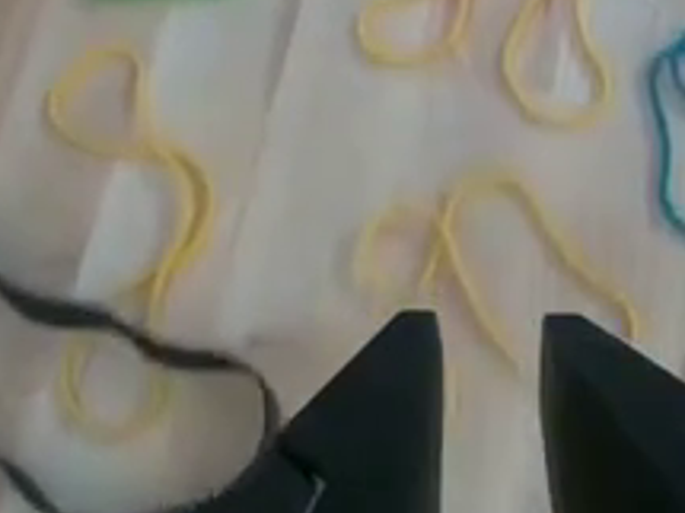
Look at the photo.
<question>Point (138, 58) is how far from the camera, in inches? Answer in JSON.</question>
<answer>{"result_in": 13.6}</answer>
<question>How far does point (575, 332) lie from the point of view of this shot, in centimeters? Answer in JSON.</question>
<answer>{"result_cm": 9.9}</answer>
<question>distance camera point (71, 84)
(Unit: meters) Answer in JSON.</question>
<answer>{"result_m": 0.346}</answer>
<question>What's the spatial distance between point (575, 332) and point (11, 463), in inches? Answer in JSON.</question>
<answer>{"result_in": 9.1}</answer>
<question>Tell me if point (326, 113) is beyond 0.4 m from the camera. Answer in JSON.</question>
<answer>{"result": false}</answer>
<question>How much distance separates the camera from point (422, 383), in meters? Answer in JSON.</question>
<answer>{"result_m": 0.088}</answer>
